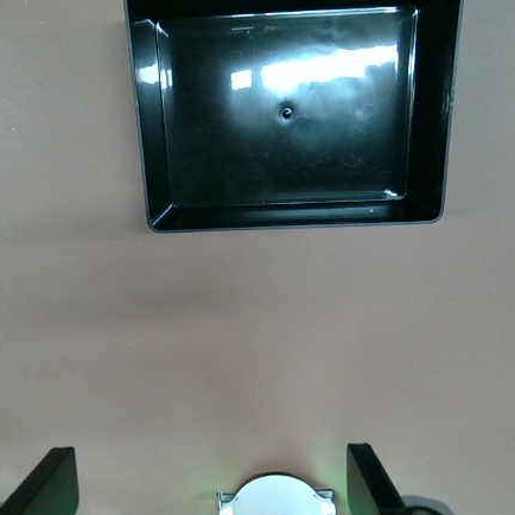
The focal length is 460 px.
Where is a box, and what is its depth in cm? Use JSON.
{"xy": [148, 131], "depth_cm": 52.5}
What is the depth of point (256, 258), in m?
0.625
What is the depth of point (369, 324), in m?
0.649
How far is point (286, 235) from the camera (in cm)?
61.3
